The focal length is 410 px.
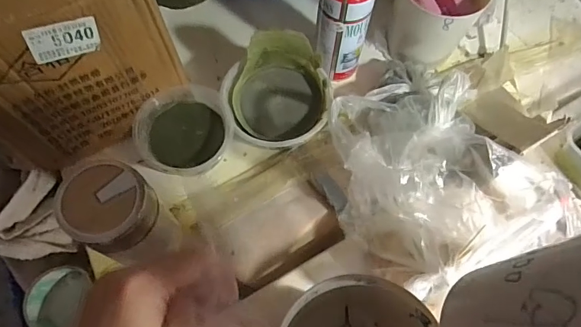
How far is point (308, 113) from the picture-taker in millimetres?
525

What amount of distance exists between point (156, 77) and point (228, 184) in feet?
0.505

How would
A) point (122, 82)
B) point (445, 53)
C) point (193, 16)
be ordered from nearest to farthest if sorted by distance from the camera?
point (122, 82), point (445, 53), point (193, 16)

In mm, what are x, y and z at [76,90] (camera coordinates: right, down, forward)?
(-222, -76, 432)

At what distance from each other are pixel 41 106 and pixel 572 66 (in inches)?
27.70

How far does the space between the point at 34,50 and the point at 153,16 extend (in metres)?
0.113

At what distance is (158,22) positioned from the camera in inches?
16.91

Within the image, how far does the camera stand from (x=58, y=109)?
1.446 feet

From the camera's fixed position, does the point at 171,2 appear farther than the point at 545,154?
Yes

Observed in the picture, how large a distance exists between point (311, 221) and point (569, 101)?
418 mm

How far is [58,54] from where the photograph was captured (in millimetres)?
383

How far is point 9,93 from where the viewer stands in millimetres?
394

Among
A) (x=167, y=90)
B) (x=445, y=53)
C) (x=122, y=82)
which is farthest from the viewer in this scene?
(x=445, y=53)

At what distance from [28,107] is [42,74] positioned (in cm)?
4.7

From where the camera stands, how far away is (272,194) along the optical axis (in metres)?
0.508

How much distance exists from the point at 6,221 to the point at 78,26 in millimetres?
264

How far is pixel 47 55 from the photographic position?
0.379m

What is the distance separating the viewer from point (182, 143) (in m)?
0.499

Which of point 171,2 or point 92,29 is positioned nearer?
point 92,29

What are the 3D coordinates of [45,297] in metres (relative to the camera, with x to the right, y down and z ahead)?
(-0.289, 0.159, 0.489)

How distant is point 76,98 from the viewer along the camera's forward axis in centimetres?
44.2

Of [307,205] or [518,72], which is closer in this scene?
[307,205]

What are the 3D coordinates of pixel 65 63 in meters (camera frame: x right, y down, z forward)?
(-0.216, -0.096, 0.399)
